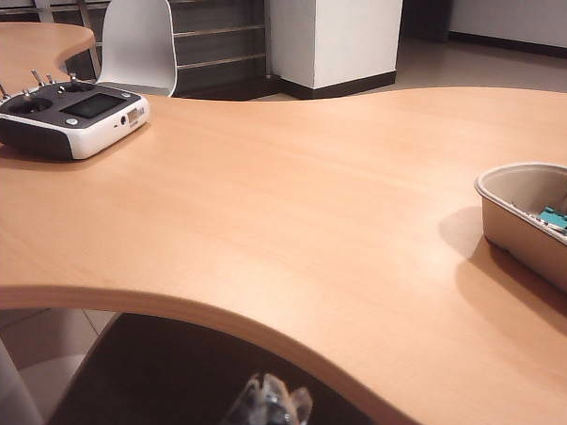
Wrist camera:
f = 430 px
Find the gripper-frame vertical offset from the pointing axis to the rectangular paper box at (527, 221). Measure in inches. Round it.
3 in down
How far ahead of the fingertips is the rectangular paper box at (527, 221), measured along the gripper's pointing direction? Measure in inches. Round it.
9 in
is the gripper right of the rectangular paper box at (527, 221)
No
